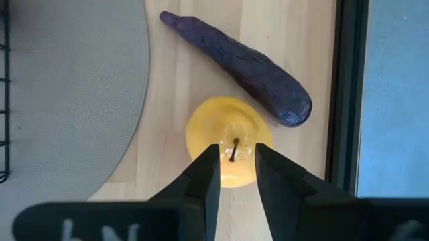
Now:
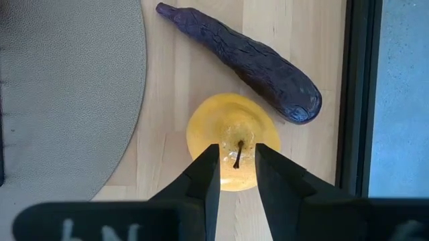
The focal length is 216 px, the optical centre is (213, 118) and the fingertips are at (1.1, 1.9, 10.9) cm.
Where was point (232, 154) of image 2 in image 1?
[228, 151]
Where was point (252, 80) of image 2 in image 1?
[248, 85]
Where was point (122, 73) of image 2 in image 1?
[126, 75]
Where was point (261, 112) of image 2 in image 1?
[255, 115]
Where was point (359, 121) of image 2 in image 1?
[347, 124]
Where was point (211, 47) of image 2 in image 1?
[210, 53]
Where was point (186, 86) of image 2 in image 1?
[186, 88]
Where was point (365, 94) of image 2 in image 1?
[353, 99]
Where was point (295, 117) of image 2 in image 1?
[287, 120]
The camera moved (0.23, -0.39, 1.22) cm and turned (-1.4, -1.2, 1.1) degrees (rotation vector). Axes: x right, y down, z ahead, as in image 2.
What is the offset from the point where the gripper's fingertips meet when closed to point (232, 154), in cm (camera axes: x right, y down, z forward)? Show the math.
Same point in image 1: (228, 151)
Lens distortion: small
Corrected for the turn = (228, 151) rotated by (1.4, 1.2, -1.1) degrees = (233, 145)
Shift in y = 145 - 154 = -9 px, too small to triangulate
Depth by eye ≈ 12.1 cm
Right of the camera = (x - centre x) × depth / focal length = (232 - 213) × 12.1 / 216 = 1.1 cm
Down from the camera = (y - centre y) × depth / focal length = (154 - 118) × 12.1 / 216 = 2.0 cm
Offset = (right, down, depth) - fingertips = (1.1, 2.0, 12.1) - (1.1, 1.9, 10.9) = (0.0, 0.1, 1.2) cm
Between the fingers? maybe
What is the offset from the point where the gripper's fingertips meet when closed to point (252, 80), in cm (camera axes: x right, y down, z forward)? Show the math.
Same point in image 1: (248, 85)
Lens distortion: small
Corrected for the turn = (248, 85) rotated by (1.4, 1.2, -1.1) degrees = (252, 79)
Shift in y = 79 - 80 = -1 px, too small to triangulate
Depth by eye ≈ 17.9 cm
Right of the camera = (x - centre x) × depth / focal length = (252 - 213) × 17.9 / 216 = 3.2 cm
Down from the camera = (y - centre y) × depth / focal length = (80 - 118) × 17.9 / 216 = -3.1 cm
Offset = (right, down, depth) - fingertips = (3.2, -3.1, 17.9) - (1.1, 1.9, 10.9) = (2.1, -5.0, 7.0) cm
Between the fingers? no
